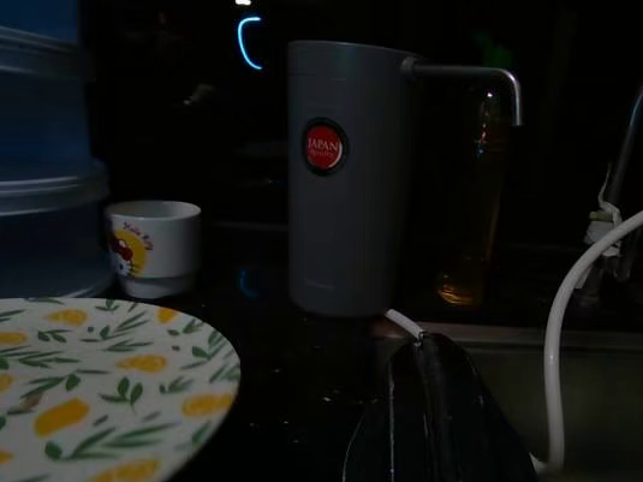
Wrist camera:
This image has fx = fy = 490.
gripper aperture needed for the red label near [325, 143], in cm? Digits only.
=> 3.4
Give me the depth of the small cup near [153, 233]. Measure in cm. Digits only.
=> 43.8
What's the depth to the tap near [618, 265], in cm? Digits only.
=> 51.3
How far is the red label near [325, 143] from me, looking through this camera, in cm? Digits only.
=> 41.0
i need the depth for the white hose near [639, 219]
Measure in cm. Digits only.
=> 42.1
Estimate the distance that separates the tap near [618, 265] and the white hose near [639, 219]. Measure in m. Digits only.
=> 0.102
